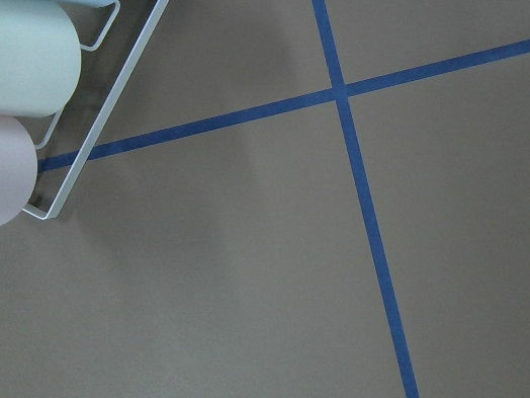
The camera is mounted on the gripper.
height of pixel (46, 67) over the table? 10.7 cm
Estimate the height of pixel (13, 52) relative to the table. 12.3 cm
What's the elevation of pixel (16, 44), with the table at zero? 12.2 cm
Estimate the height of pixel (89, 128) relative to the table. 0.0 cm
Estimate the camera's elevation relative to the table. 37.1 cm
